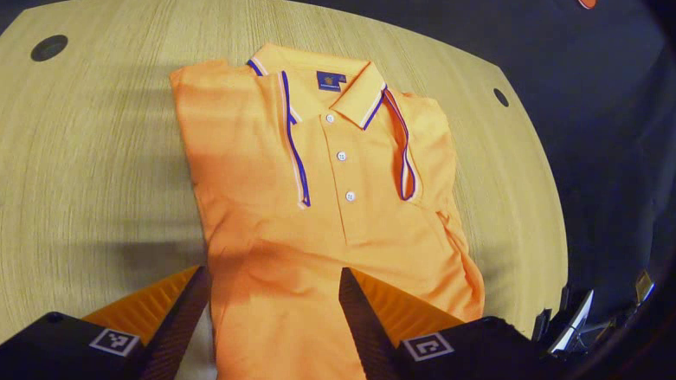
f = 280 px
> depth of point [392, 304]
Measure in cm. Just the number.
12.2
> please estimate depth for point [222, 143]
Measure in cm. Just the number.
23.0
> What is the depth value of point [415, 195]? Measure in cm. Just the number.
29.7
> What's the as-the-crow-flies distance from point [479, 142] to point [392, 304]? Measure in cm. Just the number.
39.3
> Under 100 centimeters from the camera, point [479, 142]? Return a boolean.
True
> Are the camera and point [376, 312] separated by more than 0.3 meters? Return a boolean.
False
